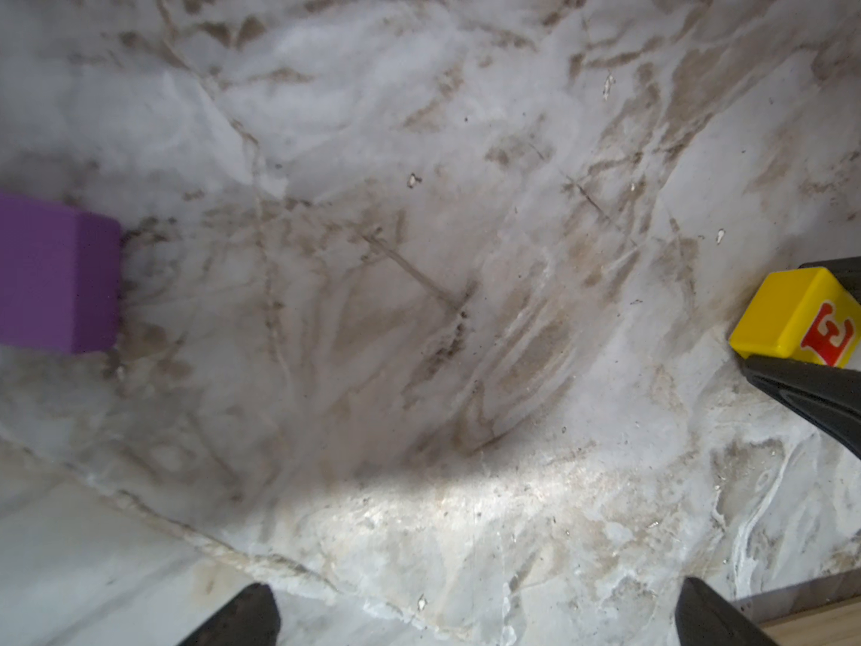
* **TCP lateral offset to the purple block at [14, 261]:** Left: 0.096 m.
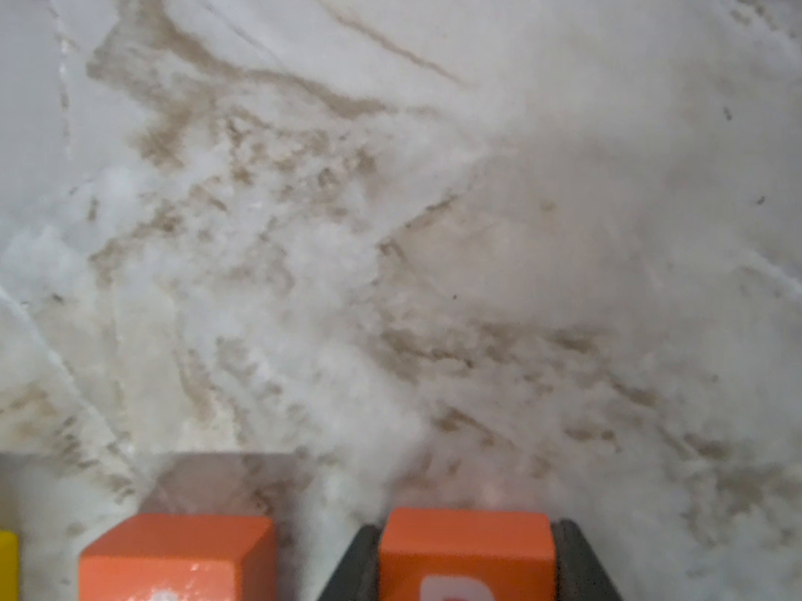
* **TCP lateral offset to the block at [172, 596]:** Left: 0.050 m.
